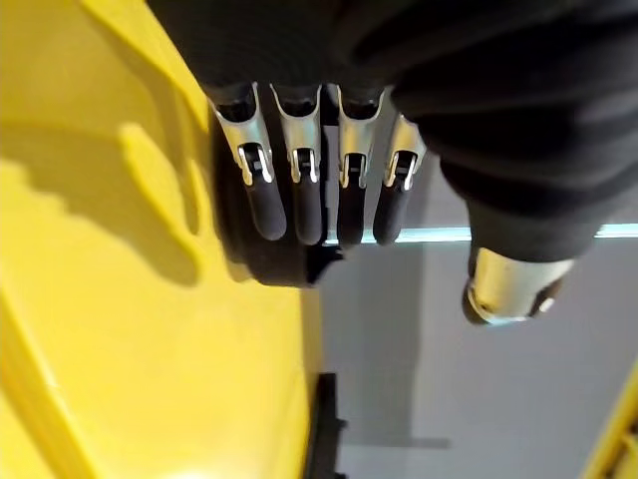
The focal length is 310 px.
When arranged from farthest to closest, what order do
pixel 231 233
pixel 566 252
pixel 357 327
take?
1. pixel 357 327
2. pixel 231 233
3. pixel 566 252

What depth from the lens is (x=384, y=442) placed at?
972mm

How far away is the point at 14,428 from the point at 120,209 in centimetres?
7.5

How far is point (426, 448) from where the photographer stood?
37.89 inches

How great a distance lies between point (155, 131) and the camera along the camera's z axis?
0.450ft

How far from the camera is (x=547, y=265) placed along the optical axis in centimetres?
8.3

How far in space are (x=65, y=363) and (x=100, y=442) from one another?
0.036m

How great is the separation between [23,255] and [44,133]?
0.120 feet

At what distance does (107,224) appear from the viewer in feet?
0.373

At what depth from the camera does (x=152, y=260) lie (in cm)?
13.7

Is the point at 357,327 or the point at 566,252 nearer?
the point at 566,252

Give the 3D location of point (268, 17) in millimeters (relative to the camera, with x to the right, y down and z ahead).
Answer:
(-11, -47, 60)

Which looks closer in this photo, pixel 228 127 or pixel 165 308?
pixel 228 127

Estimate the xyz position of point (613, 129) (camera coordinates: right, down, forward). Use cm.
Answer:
(4.4, -2.0, 4.7)

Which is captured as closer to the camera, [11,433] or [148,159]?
[11,433]

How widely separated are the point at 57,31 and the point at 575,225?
15.2 cm

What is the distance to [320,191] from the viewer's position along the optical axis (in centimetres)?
15.8

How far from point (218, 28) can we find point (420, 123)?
0.048 meters

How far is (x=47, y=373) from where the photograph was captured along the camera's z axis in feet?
0.310

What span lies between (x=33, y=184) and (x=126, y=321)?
0.194 feet

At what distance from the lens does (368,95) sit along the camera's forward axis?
96mm

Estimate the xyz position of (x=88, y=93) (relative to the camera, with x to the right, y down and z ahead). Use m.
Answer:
(-0.081, -0.056, 0.105)

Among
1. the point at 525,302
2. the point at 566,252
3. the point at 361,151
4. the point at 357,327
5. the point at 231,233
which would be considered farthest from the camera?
the point at 357,327
